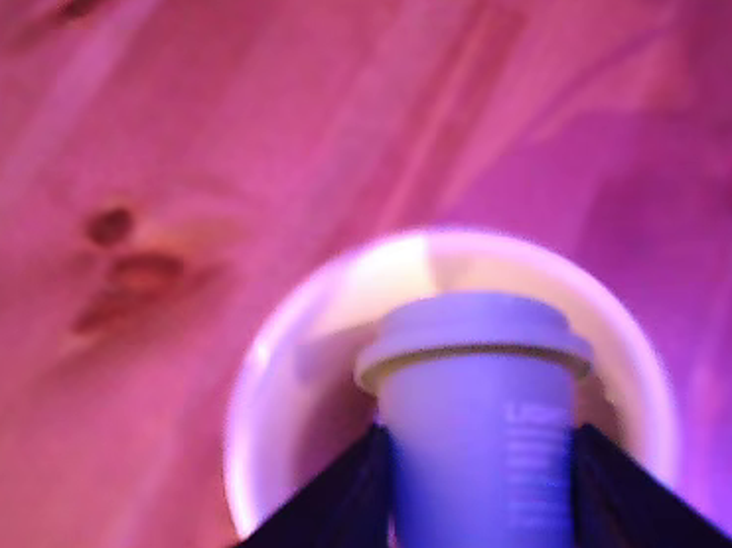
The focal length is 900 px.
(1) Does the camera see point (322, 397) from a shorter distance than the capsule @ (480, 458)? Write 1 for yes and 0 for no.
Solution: 0
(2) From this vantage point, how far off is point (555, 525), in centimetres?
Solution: 11.3 centimetres
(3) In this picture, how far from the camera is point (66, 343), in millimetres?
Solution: 282 millimetres
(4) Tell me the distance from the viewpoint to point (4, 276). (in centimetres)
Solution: 29.6 centimetres
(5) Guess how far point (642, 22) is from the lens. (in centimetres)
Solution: 30.1 centimetres
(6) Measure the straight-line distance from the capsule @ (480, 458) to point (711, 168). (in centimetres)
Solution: 19.3 centimetres
